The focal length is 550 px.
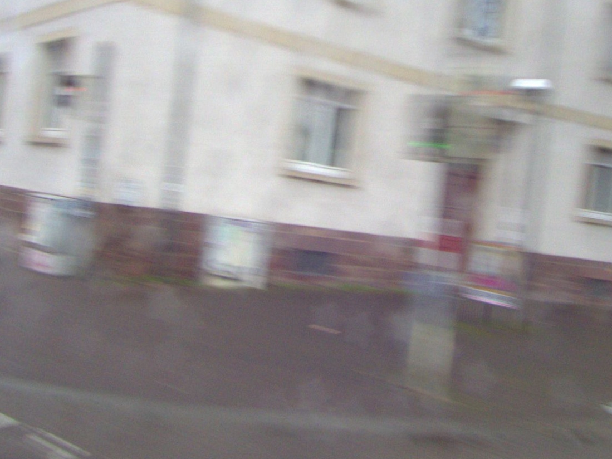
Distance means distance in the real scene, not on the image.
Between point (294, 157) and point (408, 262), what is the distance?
2.85m

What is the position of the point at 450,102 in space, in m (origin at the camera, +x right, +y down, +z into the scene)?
(1.36, -1.14, 5.04)

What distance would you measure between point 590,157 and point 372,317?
6.90 m

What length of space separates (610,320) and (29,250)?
33.0 ft

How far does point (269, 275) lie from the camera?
927 cm

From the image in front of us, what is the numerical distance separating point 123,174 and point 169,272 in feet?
5.03

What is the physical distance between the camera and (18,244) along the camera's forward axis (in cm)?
993

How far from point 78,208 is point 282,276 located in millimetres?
3291

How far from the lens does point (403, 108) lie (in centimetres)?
1007

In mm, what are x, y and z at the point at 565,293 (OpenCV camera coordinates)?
(5621, 1348, 11498)

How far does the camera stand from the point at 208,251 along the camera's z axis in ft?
28.8

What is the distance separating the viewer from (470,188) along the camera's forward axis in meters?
11.6

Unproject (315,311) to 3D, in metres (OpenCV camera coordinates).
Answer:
(0.15, 1.12, 7.83)

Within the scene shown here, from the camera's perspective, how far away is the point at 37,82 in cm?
984

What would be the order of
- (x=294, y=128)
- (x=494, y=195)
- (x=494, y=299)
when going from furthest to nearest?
(x=494, y=195)
(x=294, y=128)
(x=494, y=299)

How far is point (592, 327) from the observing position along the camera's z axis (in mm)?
9062

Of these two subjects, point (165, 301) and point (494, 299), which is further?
point (494, 299)

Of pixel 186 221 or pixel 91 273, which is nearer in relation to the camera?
pixel 91 273

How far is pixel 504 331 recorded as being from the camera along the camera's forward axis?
25.9 feet

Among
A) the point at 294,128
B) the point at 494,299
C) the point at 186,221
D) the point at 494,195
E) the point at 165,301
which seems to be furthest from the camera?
the point at 494,195

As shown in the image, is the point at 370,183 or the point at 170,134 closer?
the point at 170,134

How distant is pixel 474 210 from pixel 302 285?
4.50 metres

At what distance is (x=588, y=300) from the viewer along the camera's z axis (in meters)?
11.6
